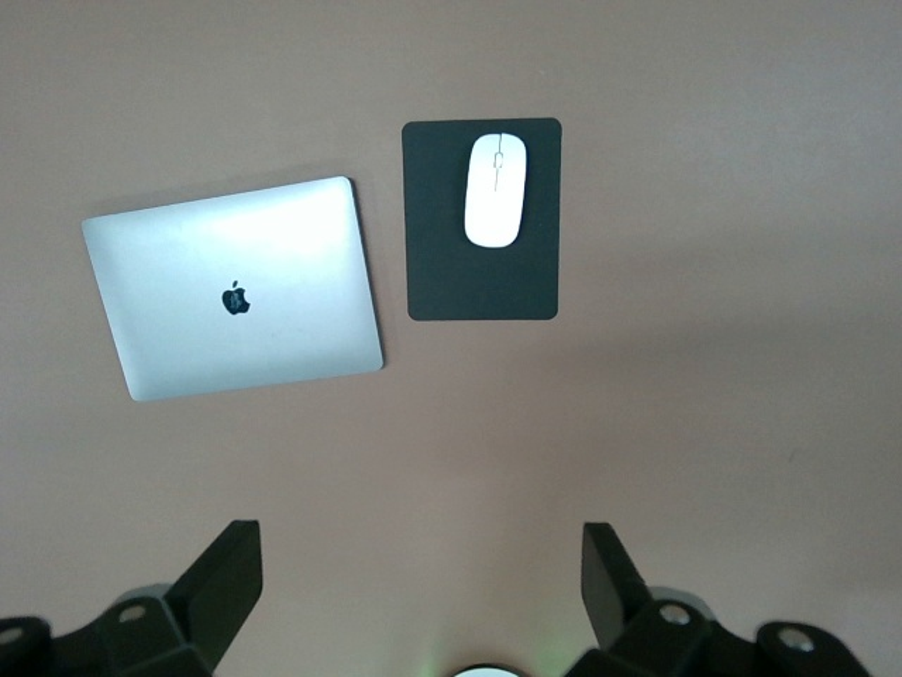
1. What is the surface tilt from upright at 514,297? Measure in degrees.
90 degrees
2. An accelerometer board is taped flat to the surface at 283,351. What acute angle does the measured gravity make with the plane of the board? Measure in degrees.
89 degrees
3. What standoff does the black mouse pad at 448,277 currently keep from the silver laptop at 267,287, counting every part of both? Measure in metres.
0.037 m
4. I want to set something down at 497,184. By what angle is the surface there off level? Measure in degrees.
2 degrees
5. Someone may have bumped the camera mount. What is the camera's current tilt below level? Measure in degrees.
78 degrees
